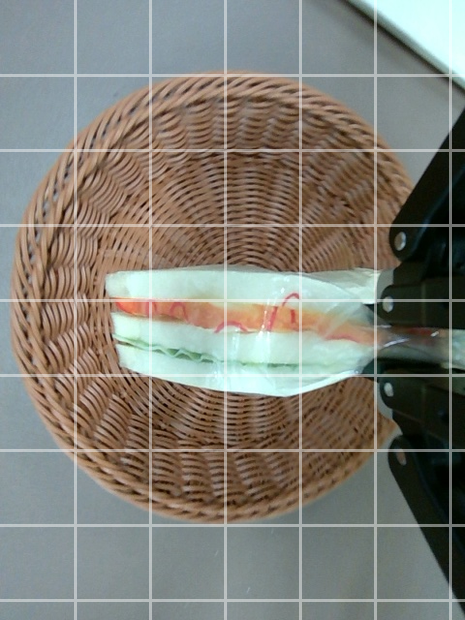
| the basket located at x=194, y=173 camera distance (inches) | 10.5 |
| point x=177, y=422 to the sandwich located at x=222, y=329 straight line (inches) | 6.1 |
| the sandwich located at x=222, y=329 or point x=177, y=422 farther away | point x=177, y=422 |
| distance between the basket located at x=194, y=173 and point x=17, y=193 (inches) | 4.6 |
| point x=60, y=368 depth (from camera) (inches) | 8.7 |
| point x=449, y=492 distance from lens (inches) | 3.7 |
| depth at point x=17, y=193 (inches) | 9.6 |
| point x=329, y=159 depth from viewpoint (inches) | 10.8 |
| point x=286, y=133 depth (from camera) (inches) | 10.3 |
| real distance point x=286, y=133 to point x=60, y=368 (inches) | 8.4 |
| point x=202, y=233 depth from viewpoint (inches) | 10.6 |
